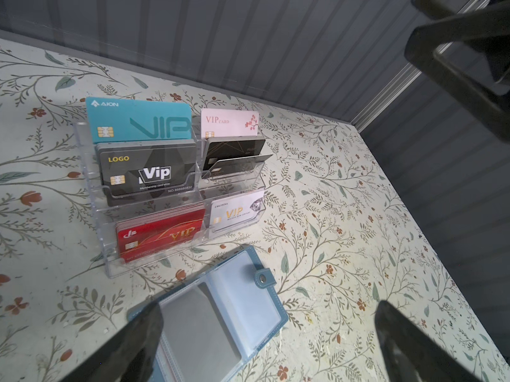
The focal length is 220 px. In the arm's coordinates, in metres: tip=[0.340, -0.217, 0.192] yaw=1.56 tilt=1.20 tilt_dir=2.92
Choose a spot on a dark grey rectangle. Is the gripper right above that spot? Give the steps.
Dark grey rectangle: at (199, 330)
Going straight down, the gripper lands at: (184, 351)
Error right in the image ≈ 0.011 m
Error up in the image ≈ 0.017 m
Image right, in the arm's axes = (cos(yaw), sin(yaw)) = (cos(1.56), sin(1.56)) = (0.011, 1.000)
Image up, in the arm's axes = (-sin(yaw), cos(yaw)) = (-1.000, 0.011)
Move = error right * image right + error up * image up = 0.011 * (0.011, 1.000) + 0.017 * (-1.000, 0.011) = (-0.017, 0.011) m
New position = tip + move = (0.340, -0.217) + (-0.017, 0.011) = (0.323, -0.206) m
Length of the move = sqrt((-0.017)^2 + 0.011^2) = 0.02025 m
Lined up (within 0.02 m)? 0.02025 >= 0.02, so no
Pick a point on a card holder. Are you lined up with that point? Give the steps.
Card holder: at (245, 298)
Going straight down, the gripper lands at: (184, 351)
Error right in the image ≈ 0.061 m
Error up in the image ≈ 0.052 m
Image right, in the arm's axes = (cos(yaw), sin(yaw)) = (cos(1.56), sin(1.56)) = (0.011, 1.000)
Image up, in the arm's axes = (-sin(yaw), cos(yaw)) = (-1.000, 0.011)
Move = error right * image right + error up * image up = 0.061 * (0.011, 1.000) + 0.052 * (-1.000, 0.011) = (-0.051, 0.062) m
New position = tip + move = (0.340, -0.217) + (-0.051, 0.062) = (0.289, -0.155) m
Length of the move = sqrt((-0.051)^2 + 0.062^2) = 0.080 m
Lined up (within 0.02 m)? 0.080 >= 0.02, so no
